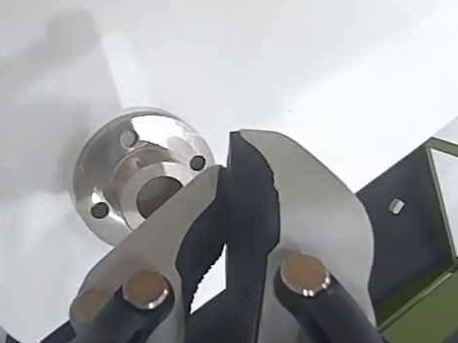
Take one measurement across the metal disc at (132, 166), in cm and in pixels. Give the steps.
Physical size ≈ 5.3 cm
Opposite edges: (78, 211), (186, 122)
Size in the image = sqrt((186 - 78)^2 + (211 - 122)^2) = 140 px
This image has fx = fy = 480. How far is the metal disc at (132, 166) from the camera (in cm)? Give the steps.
Depth = focal length * physical size / size in the image = 480 * 5.3 / 140 = 18.2 cm
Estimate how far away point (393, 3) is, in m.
0.21
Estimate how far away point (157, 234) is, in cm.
10.5
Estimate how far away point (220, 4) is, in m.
0.18
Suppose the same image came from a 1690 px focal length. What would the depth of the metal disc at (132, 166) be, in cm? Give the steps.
Depth = focal length * physical size / size in the image = 1690 * 5.3 / 140 = 64.0 cm
